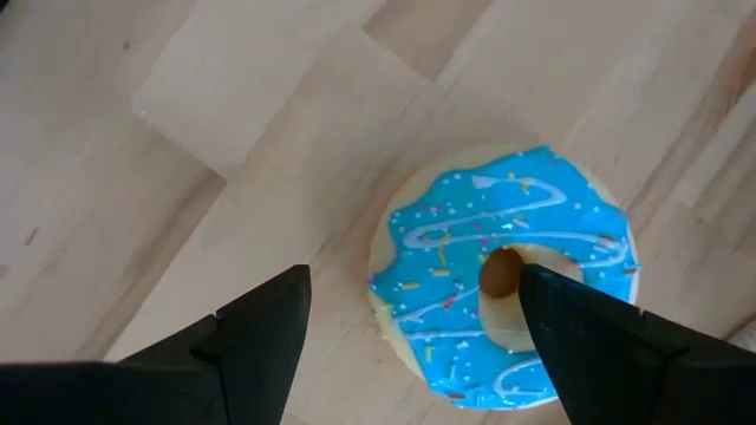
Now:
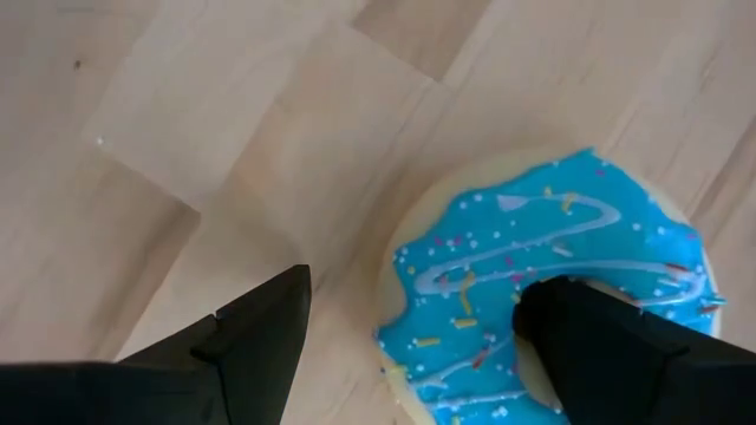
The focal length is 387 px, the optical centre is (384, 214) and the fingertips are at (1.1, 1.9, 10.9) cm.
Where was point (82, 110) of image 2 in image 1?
[128, 85]
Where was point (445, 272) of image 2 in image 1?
[427, 232]
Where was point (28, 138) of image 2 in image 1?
[81, 106]
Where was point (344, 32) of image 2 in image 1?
[356, 35]
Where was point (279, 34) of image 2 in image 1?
[300, 34]
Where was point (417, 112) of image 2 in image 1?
[412, 107]
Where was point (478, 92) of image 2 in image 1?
[465, 93]
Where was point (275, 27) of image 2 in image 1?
[298, 28]
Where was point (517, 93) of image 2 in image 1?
[496, 96]
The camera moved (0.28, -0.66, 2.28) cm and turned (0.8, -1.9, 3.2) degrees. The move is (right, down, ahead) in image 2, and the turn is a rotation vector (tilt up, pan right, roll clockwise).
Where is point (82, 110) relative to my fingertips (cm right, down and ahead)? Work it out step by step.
In image 1: (128, 85)
Lens distortion: small
With the camera's turn undone = (128, 85) rotated by (-0.8, 1.9, -3.2) degrees = (141, 107)
Parallax in x = 141 − 82 = 59 px
Pixels from centre = 141 − 384 = -243 px
Depth = (focal length × move right − pixels from centre × move ahead) ÷ parallax = (387 × 0.28 − (-243) × 2.28) ÷ 59 = (108.36 − (-554.04)) ÷ 59 = 662.4 ÷ 59 = 11.2 cm
Right of the camera ≈ -8.9 cm
Down from the camera ≈ -3.1 cm
Offset = (right, down, depth) − fingertips = (-8.9, -3.1, 11.2) − (1.1, 1.9, 10.9) = (-10.0, -5.0, 0.3) cm
Is that point where the fingertips would close? no
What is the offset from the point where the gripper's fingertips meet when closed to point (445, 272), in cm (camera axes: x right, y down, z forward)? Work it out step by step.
In image 1: (427, 232)
Lens distortion: small
With the camera's turn undone = (427, 232) rotated by (-0.8, 1.9, -3.2) degrees = (441, 235)
Parallax in y = 235 − 272 = -37 px
Pixels from centre = 235 − 214 = 21 px
Depth = (focal length × move down − pixels from centre × move ahead) ÷ parallax = (387 × (-0.66) − 21 × 2.28) ÷ (-37) = (-255.42 − 47.88) ÷ (-37) = -303.3 ÷ (-37) = 8.2 cm
Right of the camera = (x − centre x) × depth ÷ focal length = (445 − 384) × 8.2 ÷ 387 = 1.3 cm
Down from the camera = (y − centre y) × depth ÷ focal length = (272 − 214) × 8.2 ÷ 387 = 1.2 cm
Offset = (right, down, depth) − fingertips = (1.3, 1.2, 8.2) − (1.1, 1.9, 10.9) = (0.2, -0.7, -2.7) cm
Is that point where the fingertips would close? maybe
